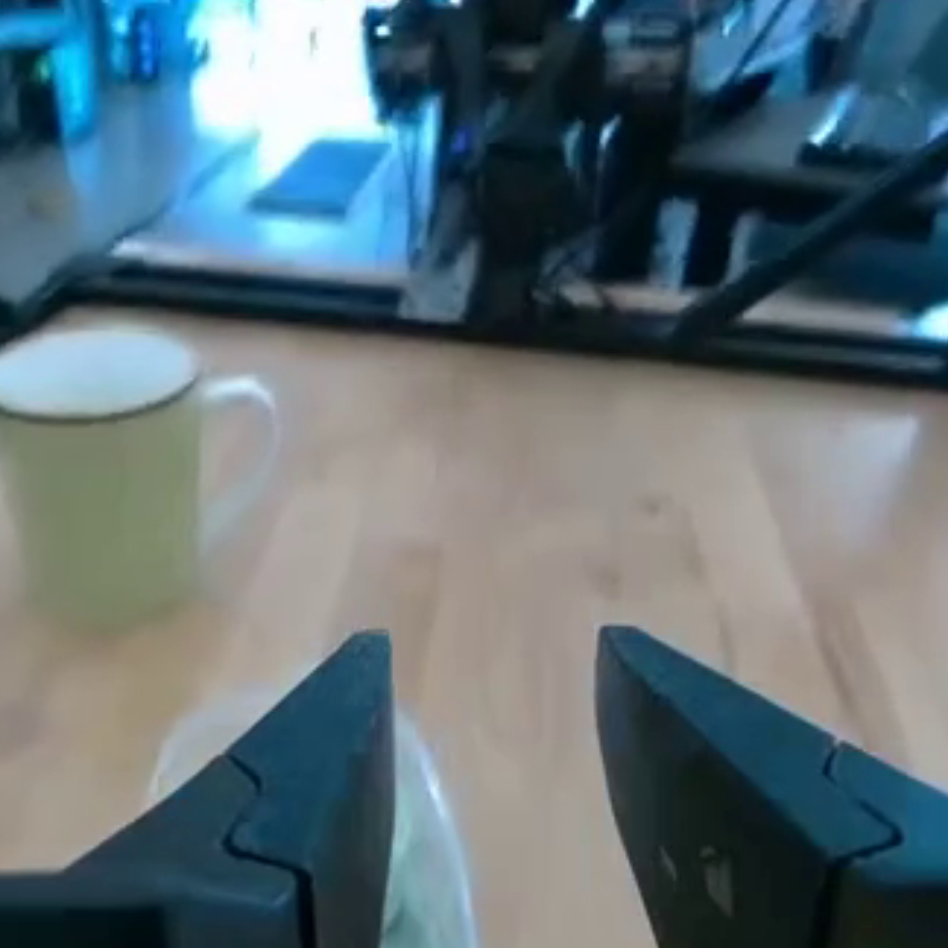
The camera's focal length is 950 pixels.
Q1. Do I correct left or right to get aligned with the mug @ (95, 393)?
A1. left

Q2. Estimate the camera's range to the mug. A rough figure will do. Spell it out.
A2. sixteen inches

